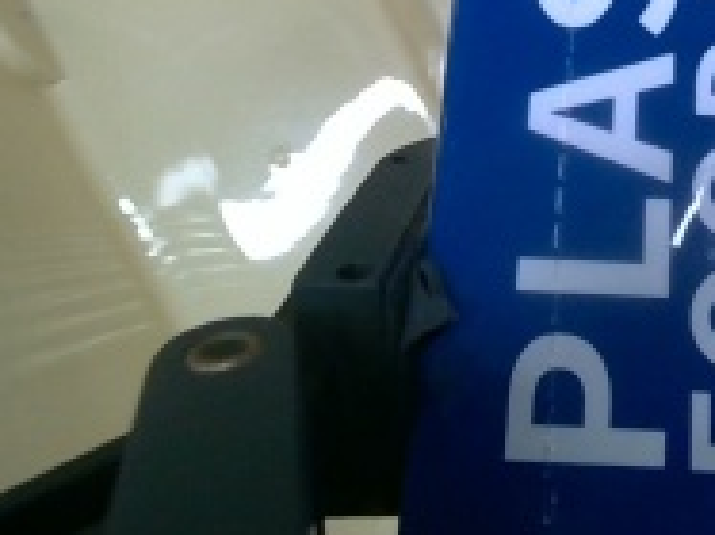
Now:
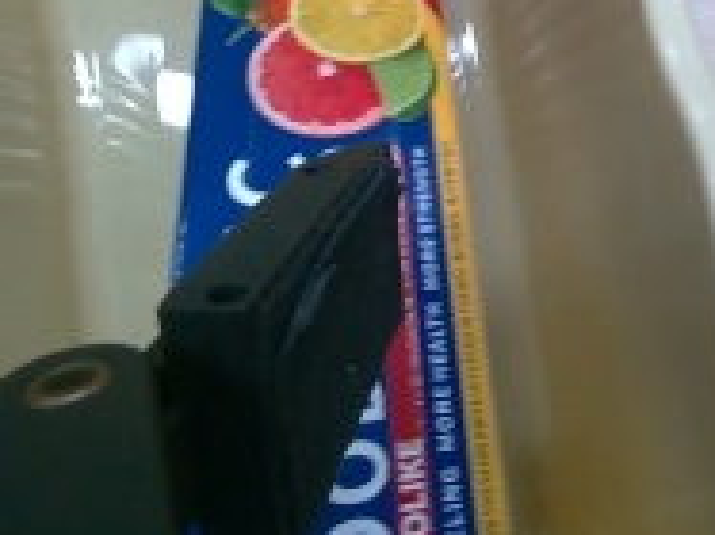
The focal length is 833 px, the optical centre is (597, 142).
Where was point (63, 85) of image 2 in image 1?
[134, 247]
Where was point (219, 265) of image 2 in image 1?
on the gripper
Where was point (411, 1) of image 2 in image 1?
moved
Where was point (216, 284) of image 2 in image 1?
on the gripper
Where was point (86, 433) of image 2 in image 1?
on the gripper
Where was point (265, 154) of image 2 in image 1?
hidden
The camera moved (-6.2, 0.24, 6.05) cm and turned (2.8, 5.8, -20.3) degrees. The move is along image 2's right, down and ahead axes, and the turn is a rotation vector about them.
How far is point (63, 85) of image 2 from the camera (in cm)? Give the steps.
Same point in image 1: (134, 247)
Lens distortion: small
Corrected for the turn = (134, 247) rotated by (-2.8, -5.8, 20.3) degrees = (1, 101)
Shift in x = 1 - 63 = -62 px
Pixels from centre = 1 - 597 = -596 px
Depth = (focal length · move right - pixels from centre · move ahead) / shift = (833 · (-6.2) - (-596) · 6.05) / (-62) = (-5164.6 - (-3605.8)) / (-62) = -1558.8 / (-62) = 25.1 cm
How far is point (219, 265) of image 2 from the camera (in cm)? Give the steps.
Same point in image 1: it moves with the camera, so can't triangulate
Estimated depth ≈ 7.3 cm
